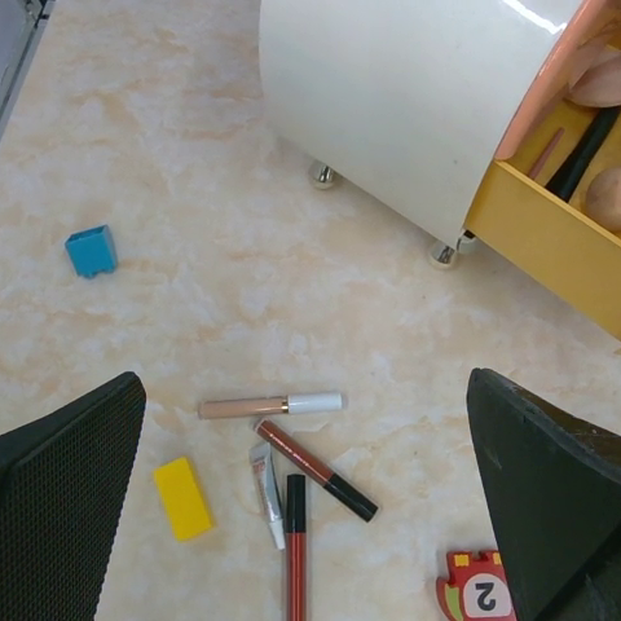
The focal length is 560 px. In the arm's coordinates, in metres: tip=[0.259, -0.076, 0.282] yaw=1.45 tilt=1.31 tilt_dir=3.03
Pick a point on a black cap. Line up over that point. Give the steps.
Black cap: pixel (294, 494)
Going straight down, the gripper lands at: (306, 499)
Error right in the picture ≈ -0.007 m
Error up in the picture ≈ 0.003 m
Picture right, in the arm's axes = (cos(yaw), sin(yaw)) = (cos(1.45), sin(1.45)) = (0.121, 0.993)
Picture up, in the arm's axes = (-sin(yaw), cos(yaw)) = (-0.993, 0.121)
Move = error right × picture right + error up × picture up = -0.007 × (0.121, 0.993) + 0.003 × (-0.993, 0.121) = (-0.004, -0.007) m
Target = tip + move = (0.259, -0.076) + (-0.004, -0.007) = (0.255, -0.083) m
Distance to move = √((-0.004)² + (-0.007)²) = 0.008 m
Lined up to begin with (within 0.02 m)? 0.008 < 0.02, so yes
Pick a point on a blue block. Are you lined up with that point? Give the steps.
Blue block: pixel (92, 251)
Going straight down, the gripper lands at: (306, 499)
Error right in the picture ≈ -0.172 m
Error up in the picture ≈ 0.187 m
Picture right, in the arm's axes = (cos(yaw), sin(yaw)) = (cos(1.45), sin(1.45)) = (0.121, 0.993)
Picture up, in the arm's axes = (-sin(yaw), cos(yaw)) = (-0.993, 0.121)
Move = error right × picture right + error up × picture up = -0.172 × (0.121, 0.993) + 0.187 × (-0.993, 0.121) = (-0.207, -0.148) m
Target = tip + move = (0.259, -0.076) + (-0.207, -0.148) = (0.052, -0.224) m
Distance to move = √((-0.207)² + (-0.148)²) = 0.254 m
Lined up (within 0.02 m)? 0.254 ≥ 0.02, so no
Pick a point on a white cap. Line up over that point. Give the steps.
White cap: pixel (325, 401)
Going straight down, the gripper lands at: (306, 499)
Error right in the picture ≈ 0.014 m
Error up in the picture ≈ 0.068 m
Picture right, in the arm's axes = (cos(yaw), sin(yaw)) = (cos(1.45), sin(1.45)) = (0.121, 0.993)
Picture up, in the arm's axes = (-sin(yaw), cos(yaw)) = (-0.993, 0.121)
Move = error right × picture right + error up × picture up = 0.014 × (0.121, 0.993) + 0.068 × (-0.993, 0.121) = (-0.066, 0.022) m
Target = tip + move = (0.259, -0.076) + (-0.066, 0.022) = (0.193, -0.054) m
Distance to move = √((-0.066)² + 0.022²) = 0.070 m
Lined up to begin with (within 0.02 m)? 0.070 ≥ 0.02, so no
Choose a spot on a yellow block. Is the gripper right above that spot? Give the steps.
Yellow block: pixel (176, 481)
Going straight down, the gripper lands at: (306, 499)
Error right in the picture ≈ -0.087 m
Error up in the picture ≈ 0.010 m
Picture right, in the arm's axes = (cos(yaw), sin(yaw)) = (cos(1.45), sin(1.45)) = (0.121, 0.993)
Picture up, in the arm's axes = (-sin(yaw), cos(yaw)) = (-0.993, 0.121)
Move = error right × picture right + error up × picture up = -0.087 × (0.121, 0.993) + 0.010 × (-0.993, 0.121) = (-0.020, -0.085) m
Target = tip + move = (0.259, -0.076) + (-0.020, -0.085) = (0.239, -0.161) m
Distance to move = √((-0.020)² + (-0.085)²) = 0.087 m
Lined up (within 0.02 m)? 0.087 ≥ 0.02, so no
